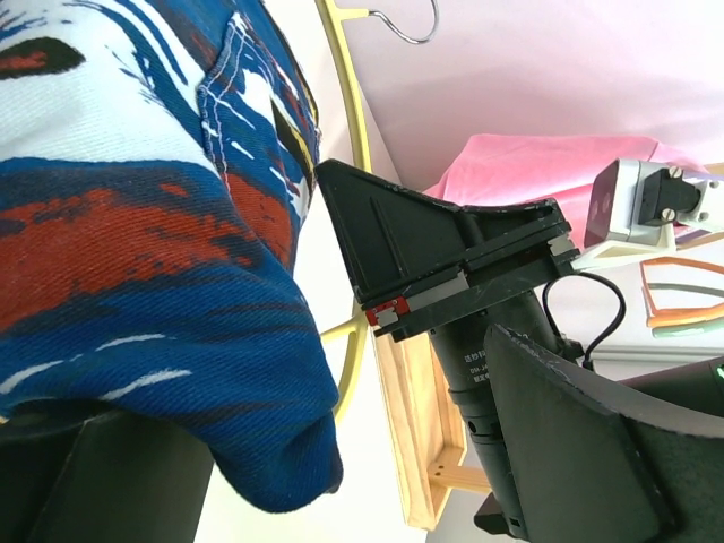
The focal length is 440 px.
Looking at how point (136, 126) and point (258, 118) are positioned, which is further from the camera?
point (258, 118)

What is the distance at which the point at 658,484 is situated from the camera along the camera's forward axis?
0.198ft

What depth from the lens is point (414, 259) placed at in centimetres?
20.3

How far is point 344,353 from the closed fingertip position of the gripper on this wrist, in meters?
0.49

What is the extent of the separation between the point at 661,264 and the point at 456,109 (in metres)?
0.49

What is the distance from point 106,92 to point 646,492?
0.14m

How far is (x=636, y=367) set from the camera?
992 millimetres

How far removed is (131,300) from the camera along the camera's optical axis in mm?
89

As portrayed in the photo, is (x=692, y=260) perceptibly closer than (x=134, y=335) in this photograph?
No

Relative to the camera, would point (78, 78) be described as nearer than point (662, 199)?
Yes

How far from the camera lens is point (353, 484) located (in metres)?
0.64

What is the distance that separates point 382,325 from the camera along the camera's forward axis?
19.7cm

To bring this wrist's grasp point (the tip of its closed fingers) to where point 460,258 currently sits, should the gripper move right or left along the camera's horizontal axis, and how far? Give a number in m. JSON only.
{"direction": "right", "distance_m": 0.045}

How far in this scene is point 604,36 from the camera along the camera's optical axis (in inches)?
22.39

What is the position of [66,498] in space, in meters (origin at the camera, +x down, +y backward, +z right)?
(0.034, -0.064, -0.043)

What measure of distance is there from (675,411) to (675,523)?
0.02 m

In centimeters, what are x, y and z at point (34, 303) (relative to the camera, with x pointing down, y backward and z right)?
(0.7, -8.5, -6.4)

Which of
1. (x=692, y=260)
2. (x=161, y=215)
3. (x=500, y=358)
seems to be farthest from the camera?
(x=692, y=260)

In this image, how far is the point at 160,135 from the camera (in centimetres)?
11.4

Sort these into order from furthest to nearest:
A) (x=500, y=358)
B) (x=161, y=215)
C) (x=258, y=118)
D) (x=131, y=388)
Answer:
(x=258, y=118) > (x=500, y=358) > (x=161, y=215) > (x=131, y=388)

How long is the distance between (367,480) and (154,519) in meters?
0.65

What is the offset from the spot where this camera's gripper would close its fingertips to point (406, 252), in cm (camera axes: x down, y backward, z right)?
(-2.5, -5.6, 2.3)

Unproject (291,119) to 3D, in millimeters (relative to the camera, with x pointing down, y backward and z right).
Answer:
(-73, -214, -34)

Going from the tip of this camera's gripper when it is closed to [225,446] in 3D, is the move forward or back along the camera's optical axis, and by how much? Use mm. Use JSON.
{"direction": "back", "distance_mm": 67}

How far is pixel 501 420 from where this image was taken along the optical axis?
129 millimetres

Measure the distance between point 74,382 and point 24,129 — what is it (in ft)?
0.21
